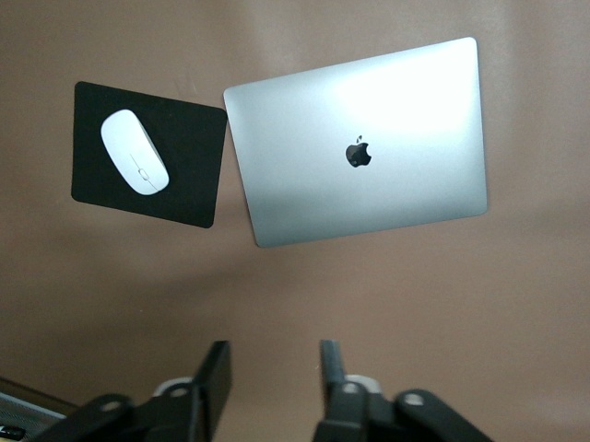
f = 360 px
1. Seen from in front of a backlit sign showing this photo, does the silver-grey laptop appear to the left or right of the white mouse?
right
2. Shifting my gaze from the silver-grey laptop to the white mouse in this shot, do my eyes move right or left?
left
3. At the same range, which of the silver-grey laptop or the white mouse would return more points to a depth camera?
the silver-grey laptop
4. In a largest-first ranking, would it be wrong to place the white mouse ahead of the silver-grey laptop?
yes
